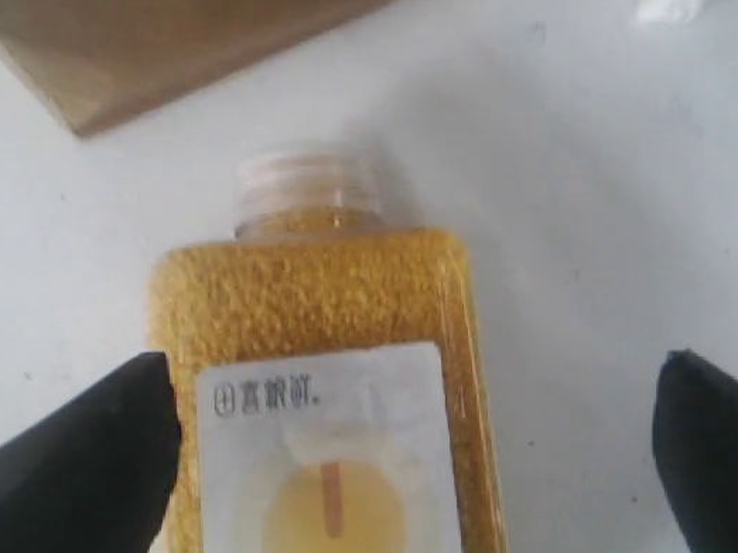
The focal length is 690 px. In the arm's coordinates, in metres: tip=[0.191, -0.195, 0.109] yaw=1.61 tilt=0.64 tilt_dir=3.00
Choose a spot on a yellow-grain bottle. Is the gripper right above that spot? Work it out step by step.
Yellow-grain bottle: at (320, 318)
Spot straight below the gripper: (390, 403)
Gap right in the picture ~ -0.017 m
Gap up in the picture ~ 0.020 m
Picture right, in the arm's axes = (cos(yaw), sin(yaw)) = (cos(1.61), sin(1.61)) = (-0.039, 0.999)
Picture up, in the arm's axes = (-sin(yaw), cos(yaw)) = (-0.999, -0.039)
Move = gap right * picture right + gap up * picture up = -0.017 * (-0.039, 0.999) + 0.020 * (-0.999, -0.039) = (-0.019, -0.018) m
Goal = tip + move = (0.191, -0.195) + (-0.019, -0.018) = (0.172, -0.213) m
Distance to move = sqrt((-0.019)**2 + (-0.018)**2) = 0.026 m
Lined up (within 0.02 m)? 0.026 >= 0.02, so no
